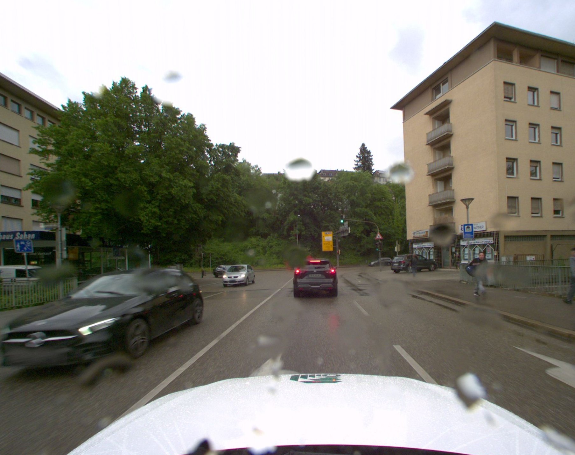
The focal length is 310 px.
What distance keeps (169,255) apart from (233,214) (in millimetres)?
6287

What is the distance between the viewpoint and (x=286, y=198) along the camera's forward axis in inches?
2329

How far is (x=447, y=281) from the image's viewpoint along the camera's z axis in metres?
15.9

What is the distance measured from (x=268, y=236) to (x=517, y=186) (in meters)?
53.2

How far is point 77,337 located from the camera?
488 cm

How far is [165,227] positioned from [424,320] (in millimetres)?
20348

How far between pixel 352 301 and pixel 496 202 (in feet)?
59.0

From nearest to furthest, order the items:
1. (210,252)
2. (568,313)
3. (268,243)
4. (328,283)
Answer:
(568,313) → (328,283) → (210,252) → (268,243)

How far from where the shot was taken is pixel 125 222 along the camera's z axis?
2406 cm

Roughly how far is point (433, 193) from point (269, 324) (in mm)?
25339

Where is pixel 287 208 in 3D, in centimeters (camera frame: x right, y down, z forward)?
(10, -343, 6013)

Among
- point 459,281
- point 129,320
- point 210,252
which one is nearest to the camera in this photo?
point 129,320

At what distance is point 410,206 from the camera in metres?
31.9

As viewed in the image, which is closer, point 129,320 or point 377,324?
point 129,320

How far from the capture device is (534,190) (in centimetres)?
2280

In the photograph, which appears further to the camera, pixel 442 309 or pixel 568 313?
pixel 442 309

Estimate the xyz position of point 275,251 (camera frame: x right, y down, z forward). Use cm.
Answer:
(-220, 476, 6131)

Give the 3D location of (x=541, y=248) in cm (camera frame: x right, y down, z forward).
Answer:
(2003, 161, 2278)

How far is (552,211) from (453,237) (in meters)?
7.42

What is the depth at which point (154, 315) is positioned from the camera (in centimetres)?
578

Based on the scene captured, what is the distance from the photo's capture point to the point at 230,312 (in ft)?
30.3

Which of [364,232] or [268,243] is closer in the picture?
[268,243]

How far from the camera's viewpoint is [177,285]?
6.71 m
